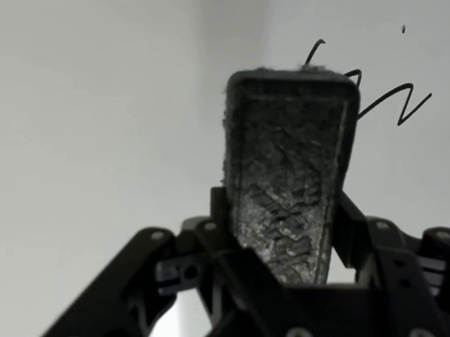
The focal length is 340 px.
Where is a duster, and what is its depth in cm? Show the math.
Position in the image: (288, 154)
Endpoints: (223, 161), (343, 182)
Apparent size = √((343 − 223)² + (182 − 161)²) = 122 px
Actual size ≈ 4.8 cm
Depth = focal length × actual size ÷ apparent size = 340 × 4.8 ÷ 122 = 13.4 cm
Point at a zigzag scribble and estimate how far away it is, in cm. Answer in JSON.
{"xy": [408, 100], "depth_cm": 31.2}
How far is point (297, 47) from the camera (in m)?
0.294
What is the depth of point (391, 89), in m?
0.312
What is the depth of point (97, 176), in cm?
29.9
